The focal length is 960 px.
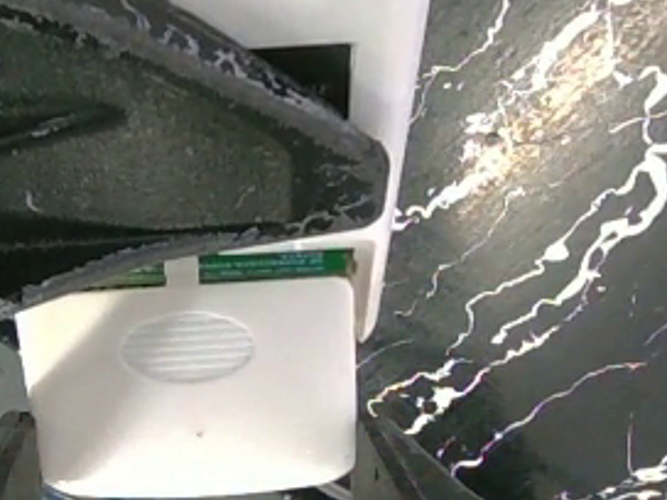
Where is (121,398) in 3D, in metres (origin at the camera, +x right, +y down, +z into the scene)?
(-0.032, 0.022, 0.142)

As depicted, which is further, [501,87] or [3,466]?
[501,87]

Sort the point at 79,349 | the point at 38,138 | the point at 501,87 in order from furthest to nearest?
the point at 501,87, the point at 79,349, the point at 38,138

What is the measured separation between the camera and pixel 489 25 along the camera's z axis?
27.4 cm

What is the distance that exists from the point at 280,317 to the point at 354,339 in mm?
17

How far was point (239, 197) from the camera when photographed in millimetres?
111

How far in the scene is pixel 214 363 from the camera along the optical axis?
0.141 meters

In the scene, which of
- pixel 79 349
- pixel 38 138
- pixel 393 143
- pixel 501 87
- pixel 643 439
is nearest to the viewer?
pixel 38 138

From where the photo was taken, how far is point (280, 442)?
0.145 metres

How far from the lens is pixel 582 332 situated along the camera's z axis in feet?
1.099

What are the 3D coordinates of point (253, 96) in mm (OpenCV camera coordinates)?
(-8, -15, 98)

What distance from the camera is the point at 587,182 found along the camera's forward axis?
0.302 m

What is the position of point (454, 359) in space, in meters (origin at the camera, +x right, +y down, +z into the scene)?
(0.042, 0.038, 0.341)

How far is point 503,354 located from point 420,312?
0.114 ft

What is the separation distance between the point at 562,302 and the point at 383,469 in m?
0.221

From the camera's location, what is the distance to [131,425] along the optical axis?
143mm

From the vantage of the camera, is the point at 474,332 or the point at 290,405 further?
the point at 474,332

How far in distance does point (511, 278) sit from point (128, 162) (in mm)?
233

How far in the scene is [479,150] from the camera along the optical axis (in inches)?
11.62

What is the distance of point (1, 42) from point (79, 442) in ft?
0.242

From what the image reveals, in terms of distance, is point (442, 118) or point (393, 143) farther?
point (442, 118)

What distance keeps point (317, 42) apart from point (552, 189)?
0.213m

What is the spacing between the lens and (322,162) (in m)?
0.108
